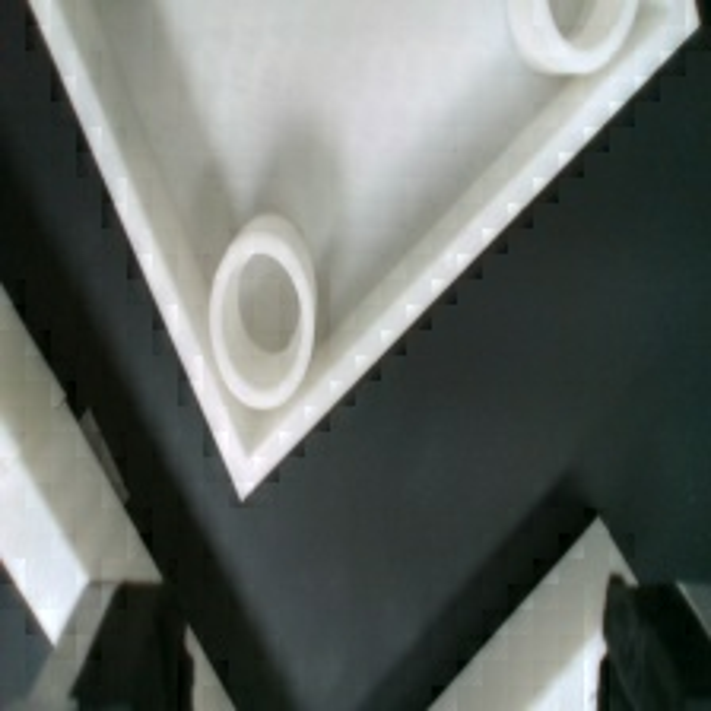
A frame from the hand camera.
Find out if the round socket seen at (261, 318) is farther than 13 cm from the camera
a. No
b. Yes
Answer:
b
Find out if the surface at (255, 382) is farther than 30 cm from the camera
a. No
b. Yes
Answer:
a
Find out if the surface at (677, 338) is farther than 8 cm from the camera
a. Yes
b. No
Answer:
a
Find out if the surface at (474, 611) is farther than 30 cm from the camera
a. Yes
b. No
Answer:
b
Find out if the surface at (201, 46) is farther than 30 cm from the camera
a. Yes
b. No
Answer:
b
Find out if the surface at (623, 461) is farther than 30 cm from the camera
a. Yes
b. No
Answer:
b
